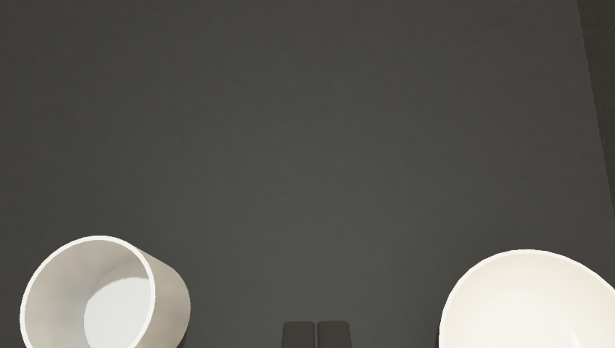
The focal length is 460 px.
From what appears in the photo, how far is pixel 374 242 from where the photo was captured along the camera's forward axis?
39.3 centimetres

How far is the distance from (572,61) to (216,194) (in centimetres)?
36.5

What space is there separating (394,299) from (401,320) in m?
0.02

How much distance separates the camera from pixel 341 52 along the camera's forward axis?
465 millimetres

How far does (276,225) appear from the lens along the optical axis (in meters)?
0.40

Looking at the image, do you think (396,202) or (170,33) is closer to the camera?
(396,202)

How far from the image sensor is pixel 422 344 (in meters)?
0.36

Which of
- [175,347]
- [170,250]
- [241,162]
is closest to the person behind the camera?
[175,347]

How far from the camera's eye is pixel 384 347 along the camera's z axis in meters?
0.36

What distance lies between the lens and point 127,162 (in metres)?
0.43

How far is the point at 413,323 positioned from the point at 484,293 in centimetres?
6.0

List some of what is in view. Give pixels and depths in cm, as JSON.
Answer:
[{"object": "mug", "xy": [104, 299], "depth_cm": 38.2}]

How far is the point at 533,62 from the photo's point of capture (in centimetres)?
45.1

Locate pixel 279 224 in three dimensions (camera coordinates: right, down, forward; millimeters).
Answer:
(-24, 44, 403)

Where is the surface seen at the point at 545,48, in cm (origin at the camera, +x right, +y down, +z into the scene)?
(23.6, -12.4, 45.7)

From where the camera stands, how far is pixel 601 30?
124.7 centimetres

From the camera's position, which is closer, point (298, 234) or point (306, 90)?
point (298, 234)

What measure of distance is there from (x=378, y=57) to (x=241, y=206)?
20.2 centimetres
